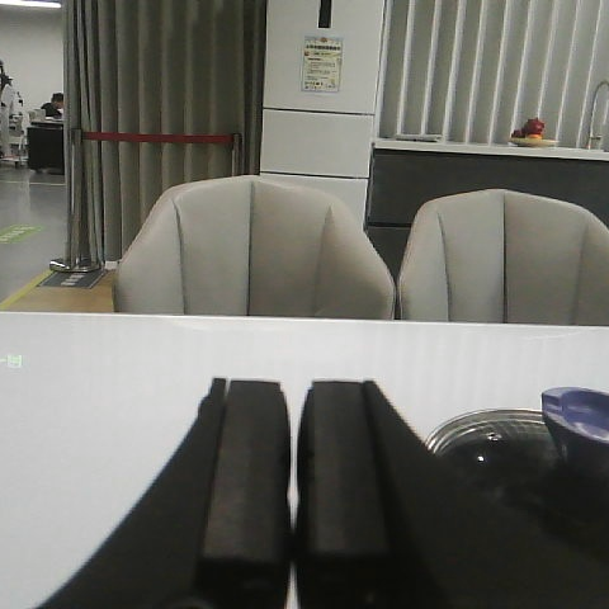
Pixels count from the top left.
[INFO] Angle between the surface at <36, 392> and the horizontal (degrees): 0
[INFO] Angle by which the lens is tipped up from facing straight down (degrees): 73
